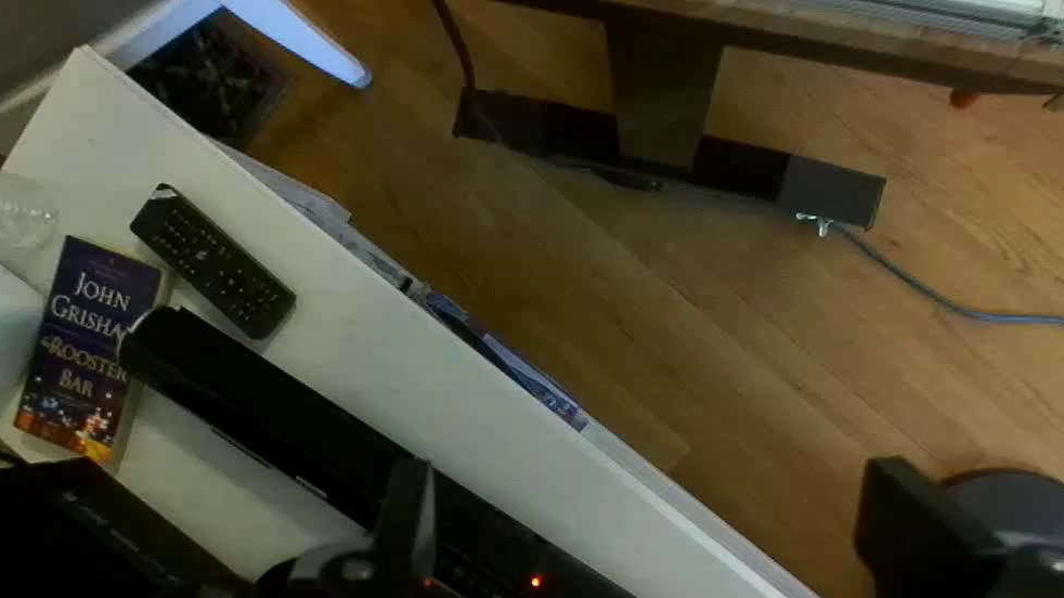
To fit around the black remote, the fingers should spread 0.056 m.
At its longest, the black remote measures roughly 0.167 m.
